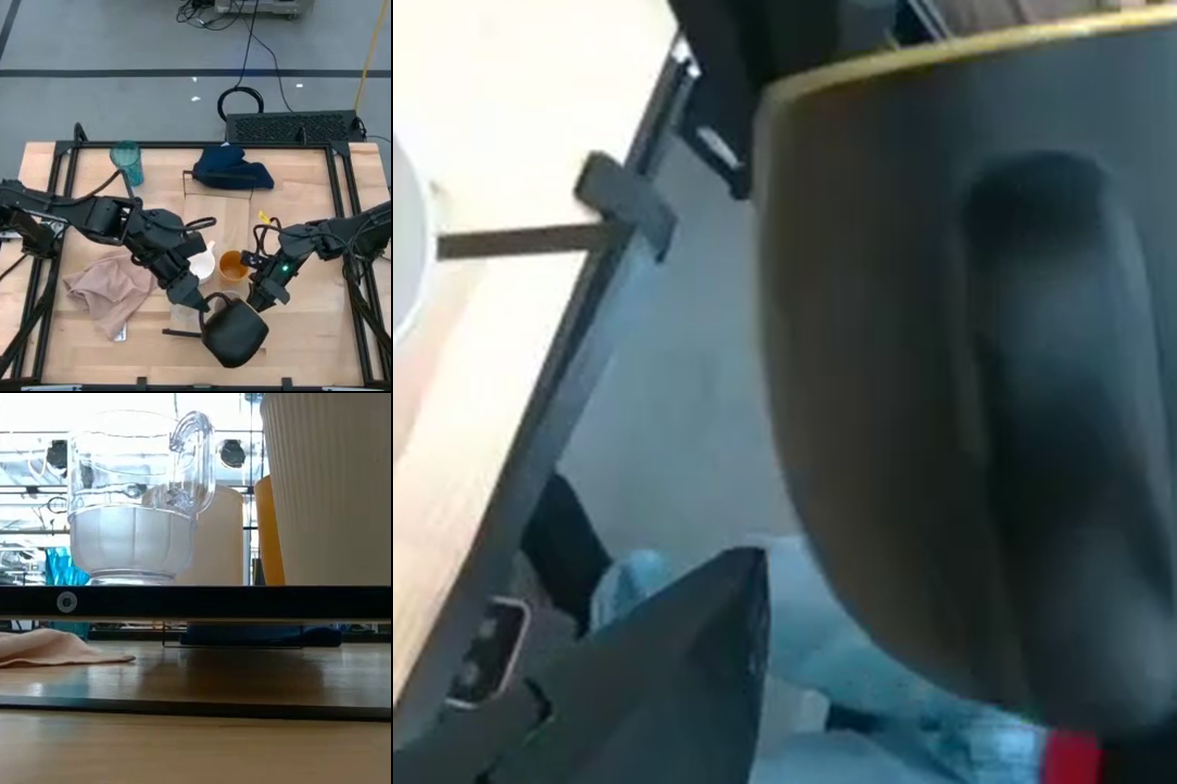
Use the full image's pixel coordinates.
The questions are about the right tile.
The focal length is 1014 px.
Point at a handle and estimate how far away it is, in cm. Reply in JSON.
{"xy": [1063, 413], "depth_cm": 12.7}
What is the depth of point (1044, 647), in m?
0.14
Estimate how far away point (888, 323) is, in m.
0.13
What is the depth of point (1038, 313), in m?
0.12
